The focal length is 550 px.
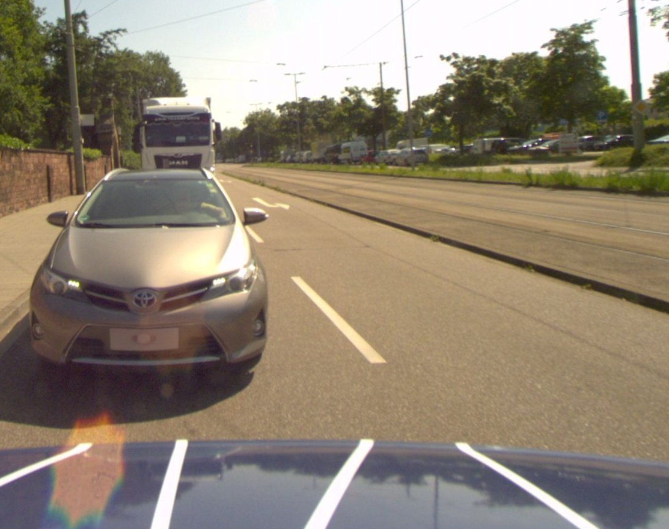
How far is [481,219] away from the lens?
13.5m

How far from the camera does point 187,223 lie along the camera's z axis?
17.7 feet

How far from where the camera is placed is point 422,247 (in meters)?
10.6

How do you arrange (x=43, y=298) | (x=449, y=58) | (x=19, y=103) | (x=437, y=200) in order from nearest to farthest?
(x=43, y=298) → (x=437, y=200) → (x=19, y=103) → (x=449, y=58)

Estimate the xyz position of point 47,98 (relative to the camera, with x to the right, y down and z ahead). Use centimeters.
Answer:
(-1808, -1022, 3045)

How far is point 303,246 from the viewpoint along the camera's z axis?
34.4 ft

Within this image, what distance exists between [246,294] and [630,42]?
3133cm

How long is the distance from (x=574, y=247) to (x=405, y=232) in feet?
9.80

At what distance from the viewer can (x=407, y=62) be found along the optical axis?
30.1 m

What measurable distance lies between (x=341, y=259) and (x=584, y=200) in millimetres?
9699

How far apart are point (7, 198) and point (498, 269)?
40.3ft

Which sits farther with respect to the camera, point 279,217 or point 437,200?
point 437,200

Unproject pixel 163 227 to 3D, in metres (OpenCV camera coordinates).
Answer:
(-1.77, -0.35, 5.45)

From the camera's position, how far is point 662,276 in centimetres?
787

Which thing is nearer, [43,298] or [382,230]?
[43,298]

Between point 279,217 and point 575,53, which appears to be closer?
point 279,217

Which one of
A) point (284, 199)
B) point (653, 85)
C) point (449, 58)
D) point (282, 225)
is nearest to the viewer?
point (282, 225)

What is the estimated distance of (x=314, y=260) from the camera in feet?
29.7

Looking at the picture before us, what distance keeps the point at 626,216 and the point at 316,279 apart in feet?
26.9

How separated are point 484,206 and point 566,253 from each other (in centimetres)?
655

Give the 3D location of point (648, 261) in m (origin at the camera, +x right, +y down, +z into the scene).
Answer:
(3.92, -0.15, 8.79)

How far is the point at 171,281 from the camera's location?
141 inches

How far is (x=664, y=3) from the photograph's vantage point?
23645 mm
